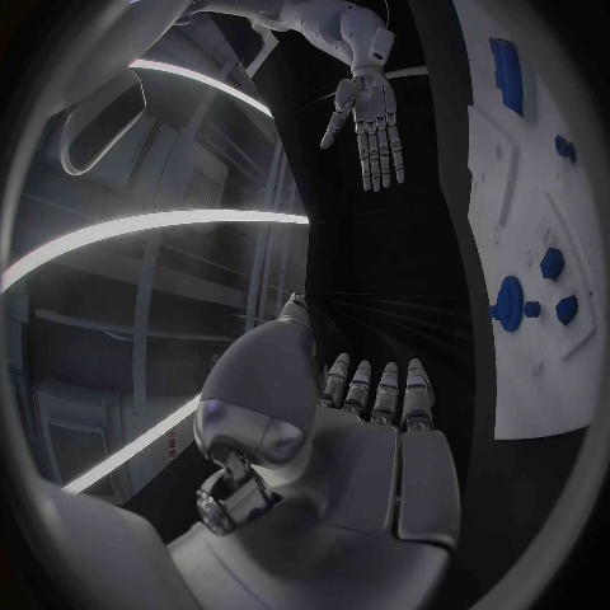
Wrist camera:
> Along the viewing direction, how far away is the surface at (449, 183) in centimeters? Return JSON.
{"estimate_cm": 33.7}
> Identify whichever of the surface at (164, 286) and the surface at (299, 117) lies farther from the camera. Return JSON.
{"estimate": "surface at (164, 286)"}
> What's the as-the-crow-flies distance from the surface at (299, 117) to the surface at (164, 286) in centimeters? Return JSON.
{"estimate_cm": 208.3}
